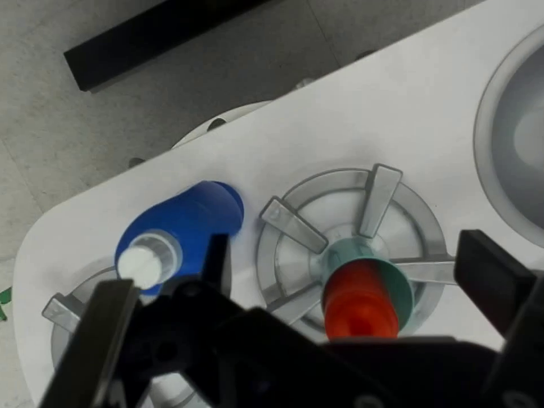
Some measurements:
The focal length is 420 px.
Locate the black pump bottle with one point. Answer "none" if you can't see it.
none
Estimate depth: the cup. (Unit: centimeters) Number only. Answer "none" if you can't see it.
26.1
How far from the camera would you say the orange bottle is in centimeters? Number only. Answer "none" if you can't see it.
18.9
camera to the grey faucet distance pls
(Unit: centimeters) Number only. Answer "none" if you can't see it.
none
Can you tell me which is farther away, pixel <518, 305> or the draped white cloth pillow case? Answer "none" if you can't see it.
none
